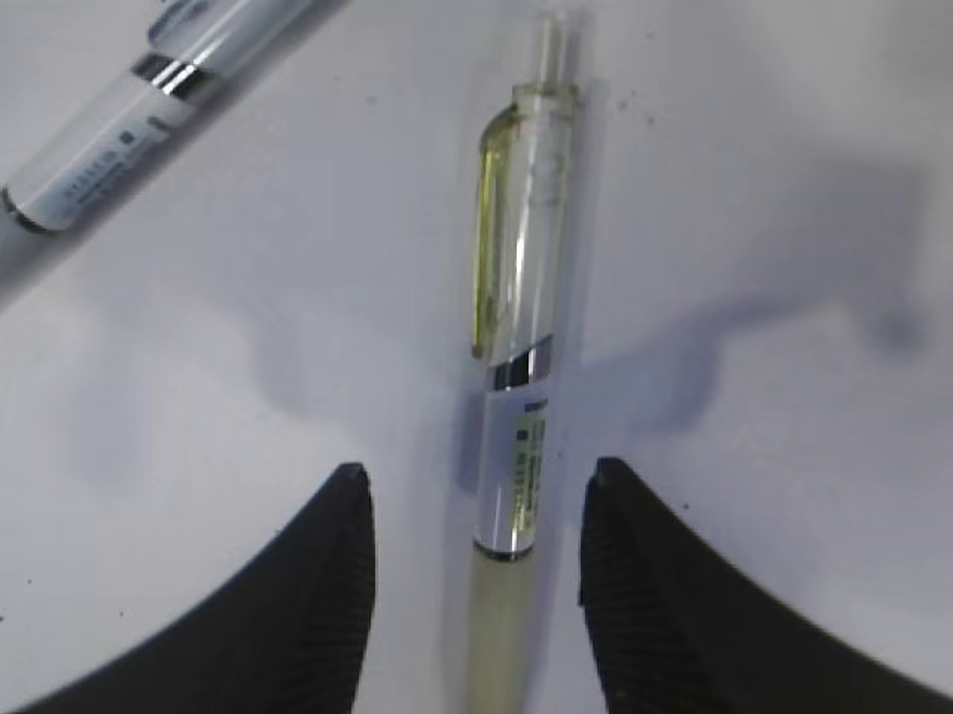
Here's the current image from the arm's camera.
Question: Relative to the gripper, how far over to the left or right is the pen near [203, 40]?
Answer: 42 millimeters to the left

Question: distance camera the pen near [203, 40]
Answer: About 118 millimeters

Question: What up/down adjustment of the end effector, in its own frame, centers it on the pen near [203, 40]?
Answer: 66 millimeters up

